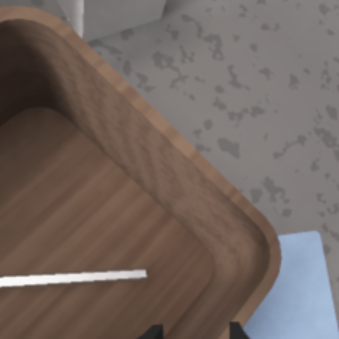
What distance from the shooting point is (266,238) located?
0.136 m

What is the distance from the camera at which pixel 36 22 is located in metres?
0.141

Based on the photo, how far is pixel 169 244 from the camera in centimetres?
19.3

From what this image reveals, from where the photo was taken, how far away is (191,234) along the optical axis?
0.646 ft

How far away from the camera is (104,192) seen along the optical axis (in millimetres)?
195

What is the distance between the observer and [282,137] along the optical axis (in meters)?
0.226

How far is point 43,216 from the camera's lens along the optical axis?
0.186 m

